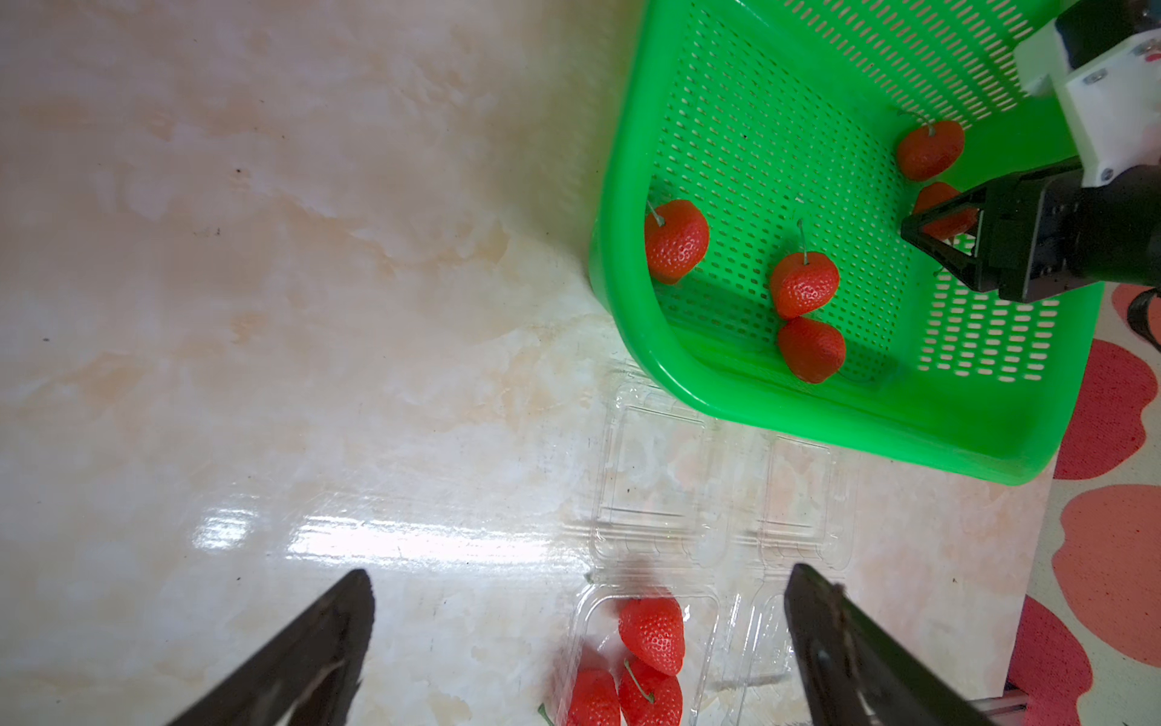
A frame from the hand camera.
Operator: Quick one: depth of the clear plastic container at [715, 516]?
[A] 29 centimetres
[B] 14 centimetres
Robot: [A] 29 centimetres
